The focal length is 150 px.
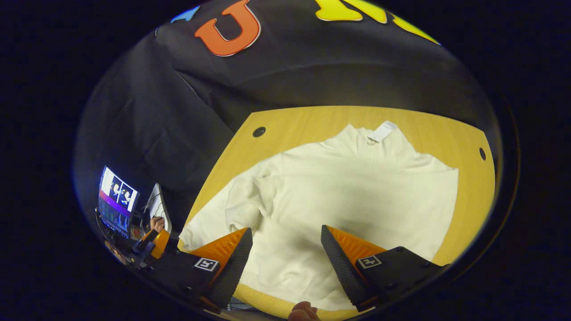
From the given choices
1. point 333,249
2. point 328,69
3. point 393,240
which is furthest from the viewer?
point 328,69

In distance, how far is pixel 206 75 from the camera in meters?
0.460

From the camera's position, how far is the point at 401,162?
244 mm

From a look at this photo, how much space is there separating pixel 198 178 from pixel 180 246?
66.4cm

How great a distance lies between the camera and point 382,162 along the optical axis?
10.59 inches

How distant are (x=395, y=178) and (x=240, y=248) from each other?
301 millimetres

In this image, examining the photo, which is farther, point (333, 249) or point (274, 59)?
point (274, 59)

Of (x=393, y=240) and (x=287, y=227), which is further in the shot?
(x=287, y=227)

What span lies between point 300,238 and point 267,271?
0.105m

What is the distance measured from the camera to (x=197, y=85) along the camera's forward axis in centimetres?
52.4

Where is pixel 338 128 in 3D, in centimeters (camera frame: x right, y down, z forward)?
(15.3, -11.7, 38.7)

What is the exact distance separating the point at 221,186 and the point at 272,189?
0.211m

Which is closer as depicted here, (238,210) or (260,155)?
(238,210)

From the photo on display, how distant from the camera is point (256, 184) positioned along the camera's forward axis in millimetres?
331

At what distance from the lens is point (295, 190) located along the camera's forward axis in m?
0.315

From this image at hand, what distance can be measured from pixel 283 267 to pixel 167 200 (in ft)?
3.653

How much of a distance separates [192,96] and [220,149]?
41.8 cm

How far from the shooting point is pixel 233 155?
0.506 metres

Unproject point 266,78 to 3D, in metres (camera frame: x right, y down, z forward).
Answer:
(-0.074, -0.354, 0.430)

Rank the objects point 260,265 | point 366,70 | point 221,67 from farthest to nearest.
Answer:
point 221,67
point 366,70
point 260,265

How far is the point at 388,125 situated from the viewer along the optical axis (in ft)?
1.006

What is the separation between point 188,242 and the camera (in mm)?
343

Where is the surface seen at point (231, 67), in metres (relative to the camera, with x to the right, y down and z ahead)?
(-0.213, -0.423, 0.403)
